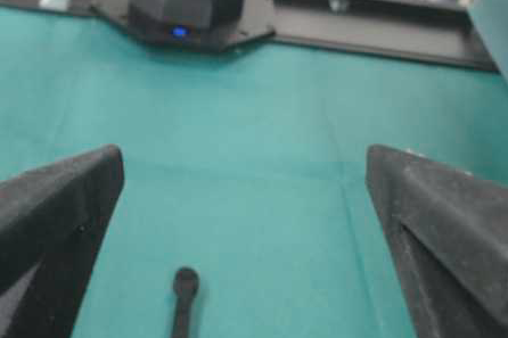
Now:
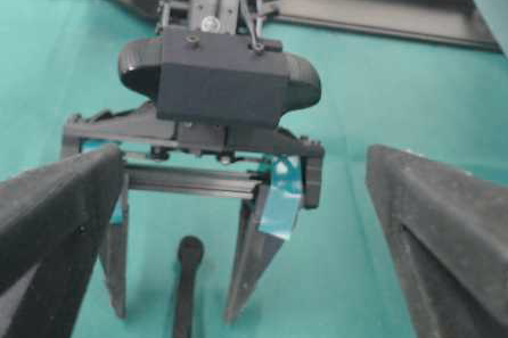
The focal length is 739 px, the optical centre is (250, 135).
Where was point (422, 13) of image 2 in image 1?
[419, 31]
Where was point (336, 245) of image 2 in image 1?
[333, 274]
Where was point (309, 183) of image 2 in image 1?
moved
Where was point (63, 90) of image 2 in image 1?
[58, 115]
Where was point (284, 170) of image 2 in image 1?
moved
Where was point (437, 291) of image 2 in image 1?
on the gripper
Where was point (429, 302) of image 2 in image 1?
on the gripper
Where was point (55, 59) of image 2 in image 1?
[50, 84]
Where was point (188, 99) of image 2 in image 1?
moved
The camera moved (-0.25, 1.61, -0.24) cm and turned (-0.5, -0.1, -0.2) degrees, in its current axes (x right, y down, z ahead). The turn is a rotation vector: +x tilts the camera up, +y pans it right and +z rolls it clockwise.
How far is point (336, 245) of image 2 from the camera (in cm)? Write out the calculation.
In image 1: (333, 274)
Lens distortion: small
With the camera's turn undone = (333, 274) rotated by (0.5, 0.1, 0.2) degrees = (334, 268)
Disparity in y = 268 - 245 = 23 px
Pixels from centre = 268 - 135 = 133 px
Depth = (focal length × move down - pixels from centre × move ahead) / disparity = (739 × 1.61 - 133 × (-0.24)) / 23 = (1189.79 - (-31.92)) / 23 = 1221.71 / 23 = 53.1 cm
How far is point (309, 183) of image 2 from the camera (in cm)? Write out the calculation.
In image 1: it moved, so can't triangulate
Depth by eye ≈ 37.0 cm
